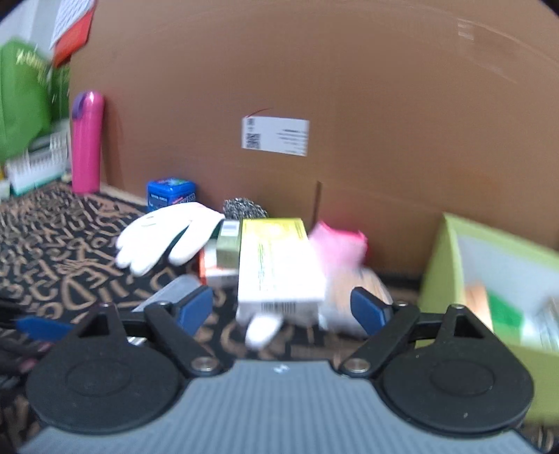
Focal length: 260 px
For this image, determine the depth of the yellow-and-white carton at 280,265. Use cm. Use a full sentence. The range from the camera to the yellow-and-white carton at 280,265 is 22.2cm.
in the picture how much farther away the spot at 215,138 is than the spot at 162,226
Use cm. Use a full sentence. The spot at 215,138 sits deeper in the scene than the spot at 162,226, by 4.7cm.
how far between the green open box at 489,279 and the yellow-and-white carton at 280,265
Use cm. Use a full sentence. Taking depth into account, the green open box at 489,279 and the yellow-and-white carton at 280,265 are 24.4cm apart.
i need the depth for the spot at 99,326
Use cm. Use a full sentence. As far as I can tell, the spot at 99,326 is 6.9cm from the camera.
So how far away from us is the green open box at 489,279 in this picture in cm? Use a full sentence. The green open box at 489,279 appears at a camera distance of 22.4cm.
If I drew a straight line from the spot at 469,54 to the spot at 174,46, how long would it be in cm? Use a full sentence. The distance from the spot at 469,54 to the spot at 174,46 is 36.7cm.
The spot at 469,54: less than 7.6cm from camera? Nope
